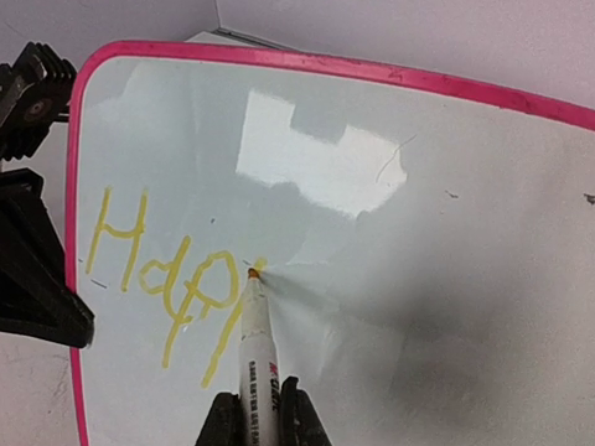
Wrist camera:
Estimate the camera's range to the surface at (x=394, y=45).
about 54.0 centimeters
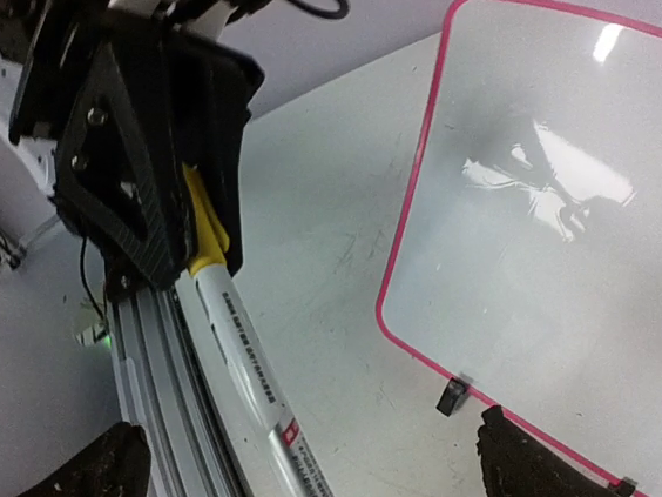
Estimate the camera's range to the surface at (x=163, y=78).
about 11.3 centimeters
